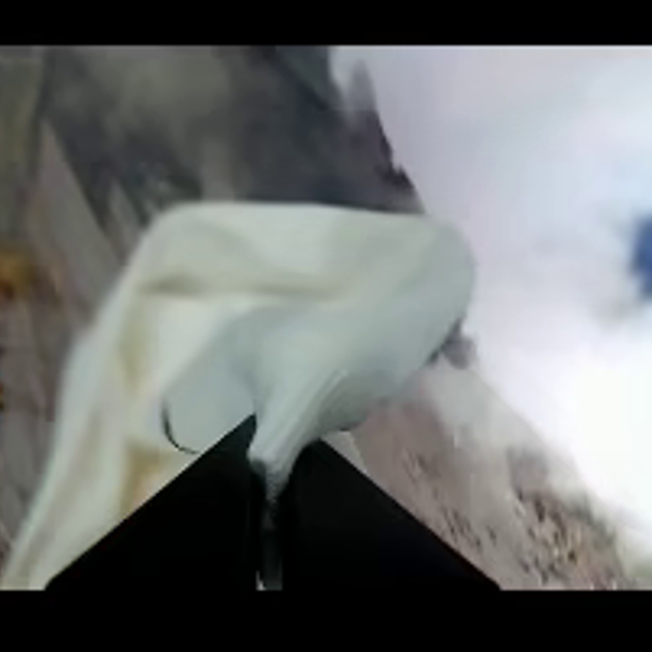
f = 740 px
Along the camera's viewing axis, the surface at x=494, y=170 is 17.0 inches out.
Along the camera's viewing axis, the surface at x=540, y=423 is 14.6 inches out.
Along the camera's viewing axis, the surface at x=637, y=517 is 13.1 inches out.
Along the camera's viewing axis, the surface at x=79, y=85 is 27.7 inches out.
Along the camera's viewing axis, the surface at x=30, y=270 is 25.9 inches out.
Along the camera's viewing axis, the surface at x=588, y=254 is 15.3 inches out.
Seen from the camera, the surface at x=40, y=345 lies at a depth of 24.3 inches.
